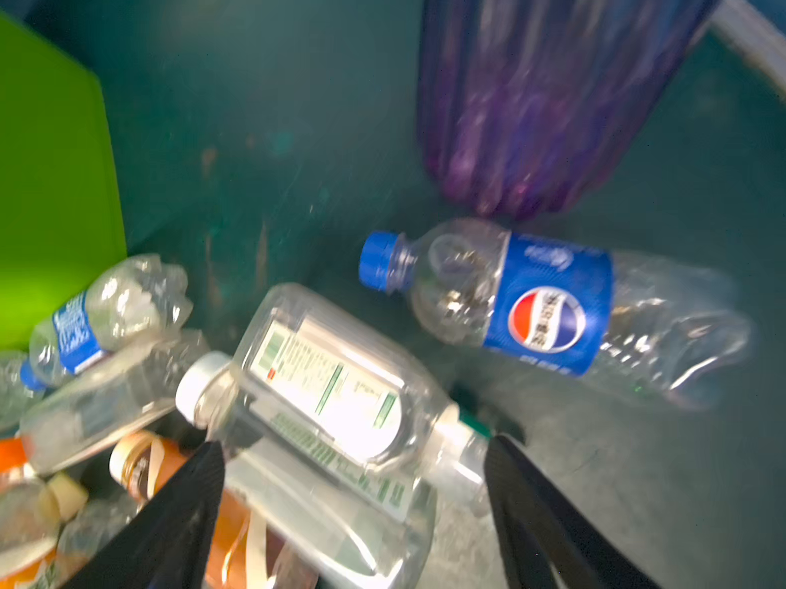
aim check on the pepsi bottle near x=547, y=311, tolerance 0.04 metres
Write 1 for yes and 0 for no. 0
Depth to the pepsi bottle near x=547, y=311, please. Tell me briefly. The pepsi bottle near x=547, y=311 appears at a camera distance of 0.141 metres.
